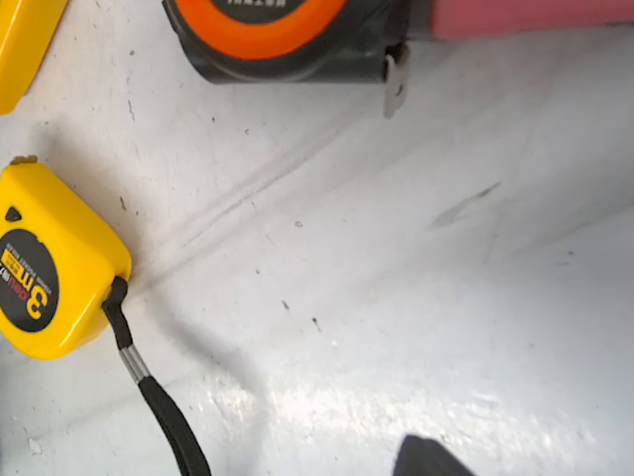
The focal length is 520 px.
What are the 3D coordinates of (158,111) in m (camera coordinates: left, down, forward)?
(0.051, -0.038, 0.161)

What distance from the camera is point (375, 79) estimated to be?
111 millimetres

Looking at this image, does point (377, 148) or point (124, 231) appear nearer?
point (377, 148)

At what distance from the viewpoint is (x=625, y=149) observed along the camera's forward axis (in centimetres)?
12.6

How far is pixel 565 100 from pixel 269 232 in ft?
0.249

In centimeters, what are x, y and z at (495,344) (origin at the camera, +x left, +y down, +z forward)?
(-3.9, 2.2, 14.4)

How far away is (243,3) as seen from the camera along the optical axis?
0.107m

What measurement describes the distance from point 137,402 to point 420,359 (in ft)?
0.345

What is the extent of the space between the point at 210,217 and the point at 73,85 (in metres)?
0.071

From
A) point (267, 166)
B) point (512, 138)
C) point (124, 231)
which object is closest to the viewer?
point (512, 138)

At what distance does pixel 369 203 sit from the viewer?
0.476 feet

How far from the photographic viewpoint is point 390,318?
0.151 meters

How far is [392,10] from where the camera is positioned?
0.106 m

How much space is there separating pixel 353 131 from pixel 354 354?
2.26 inches

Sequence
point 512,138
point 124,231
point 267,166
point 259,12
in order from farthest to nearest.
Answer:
point 124,231 → point 267,166 → point 512,138 → point 259,12

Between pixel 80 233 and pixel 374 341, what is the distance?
0.312 feet

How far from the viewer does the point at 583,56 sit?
0.123 meters

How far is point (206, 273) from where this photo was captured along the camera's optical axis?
0.553ft

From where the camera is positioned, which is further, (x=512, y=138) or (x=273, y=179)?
(x=273, y=179)

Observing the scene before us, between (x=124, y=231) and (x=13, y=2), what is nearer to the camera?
(x=13, y=2)

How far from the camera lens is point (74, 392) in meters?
0.206

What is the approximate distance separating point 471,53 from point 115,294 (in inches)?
4.75

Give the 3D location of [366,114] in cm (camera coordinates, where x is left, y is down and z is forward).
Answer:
(-1.2, -3.0, 14.0)
